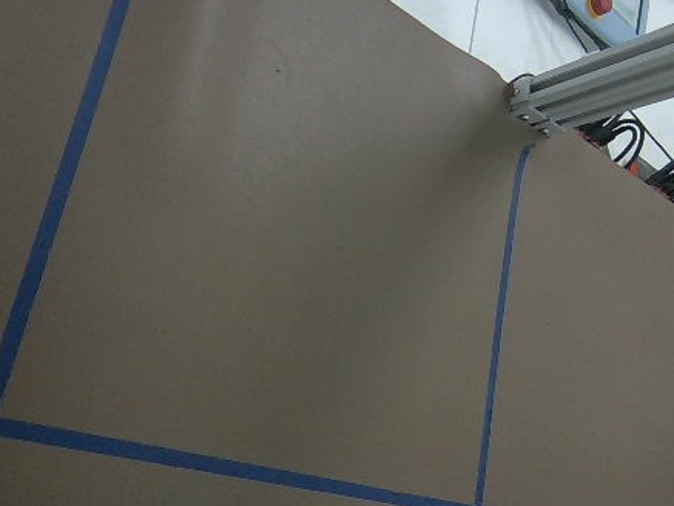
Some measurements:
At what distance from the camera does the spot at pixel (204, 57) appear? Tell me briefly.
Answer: Close to 0.499 metres.
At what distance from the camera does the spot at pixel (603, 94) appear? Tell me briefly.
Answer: Close to 0.639 metres.
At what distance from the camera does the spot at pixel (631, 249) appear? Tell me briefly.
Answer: Close to 0.806 metres.
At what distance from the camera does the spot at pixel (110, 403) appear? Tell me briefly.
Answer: Close to 0.432 metres.
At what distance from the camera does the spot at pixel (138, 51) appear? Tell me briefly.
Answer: Close to 0.470 metres.
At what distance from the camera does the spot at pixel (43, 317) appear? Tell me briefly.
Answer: Close to 0.415 metres.
